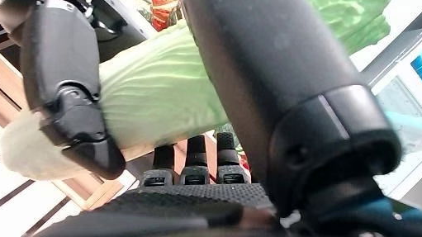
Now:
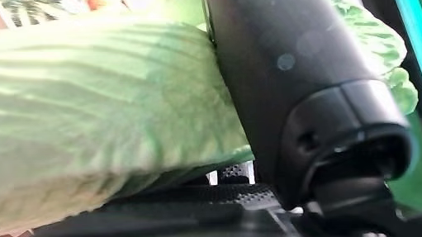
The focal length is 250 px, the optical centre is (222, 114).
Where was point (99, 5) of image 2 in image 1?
out of view
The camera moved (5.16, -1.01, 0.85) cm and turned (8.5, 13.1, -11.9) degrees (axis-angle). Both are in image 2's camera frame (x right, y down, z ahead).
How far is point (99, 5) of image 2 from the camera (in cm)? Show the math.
Match in image 1: out of view, so can't triangulate
Depth ~ 62.1 cm
